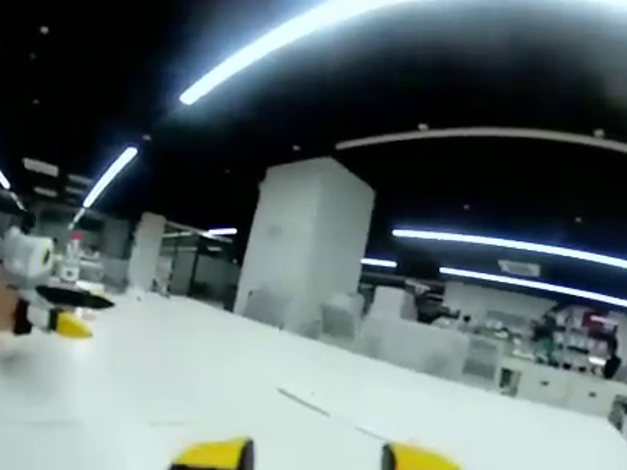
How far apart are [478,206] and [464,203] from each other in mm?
217

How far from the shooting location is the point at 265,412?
36.0cm

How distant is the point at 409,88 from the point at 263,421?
9.004 feet

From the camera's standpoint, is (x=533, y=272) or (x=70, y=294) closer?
(x=70, y=294)

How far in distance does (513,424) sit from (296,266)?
2.833 m

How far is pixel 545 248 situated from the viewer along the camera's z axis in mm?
3594

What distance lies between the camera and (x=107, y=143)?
3691mm

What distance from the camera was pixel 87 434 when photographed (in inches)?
7.18

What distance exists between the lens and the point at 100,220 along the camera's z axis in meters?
4.684

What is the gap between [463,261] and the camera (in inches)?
176.54

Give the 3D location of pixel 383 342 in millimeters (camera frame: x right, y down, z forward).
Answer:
(303, 450, 1217)

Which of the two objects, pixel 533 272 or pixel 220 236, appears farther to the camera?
pixel 220 236

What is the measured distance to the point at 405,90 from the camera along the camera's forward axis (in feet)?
7.969

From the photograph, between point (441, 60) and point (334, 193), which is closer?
point (441, 60)

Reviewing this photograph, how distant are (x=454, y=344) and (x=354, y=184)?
3.026m

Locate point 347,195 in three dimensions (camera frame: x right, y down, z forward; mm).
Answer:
(414, -488, 3725)

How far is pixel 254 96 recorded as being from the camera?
2850mm
